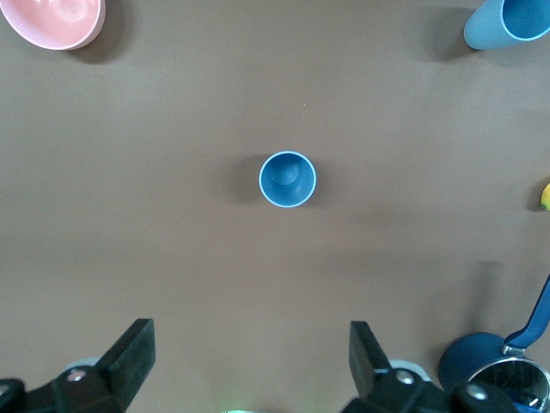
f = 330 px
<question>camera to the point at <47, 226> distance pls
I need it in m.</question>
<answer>The estimated depth of the point at <47, 226> from the camera is 0.573 meters.</answer>
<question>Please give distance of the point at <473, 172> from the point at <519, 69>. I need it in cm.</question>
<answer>Between the point at <473, 172> and the point at <519, 69>, the distance is 17.5 centimeters.</answer>
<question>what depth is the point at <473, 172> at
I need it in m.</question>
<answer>Relative to the camera, the point at <473, 172> sits at a depth of 0.571 meters.</answer>
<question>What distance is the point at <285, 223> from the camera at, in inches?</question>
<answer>From the viewpoint of this photo, the point at <285, 223> is 23.0 inches away.</answer>
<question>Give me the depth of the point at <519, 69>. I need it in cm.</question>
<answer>In this image, the depth of the point at <519, 69> is roughly 53.2 centimeters.</answer>
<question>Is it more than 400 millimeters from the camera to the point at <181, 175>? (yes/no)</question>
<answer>yes</answer>
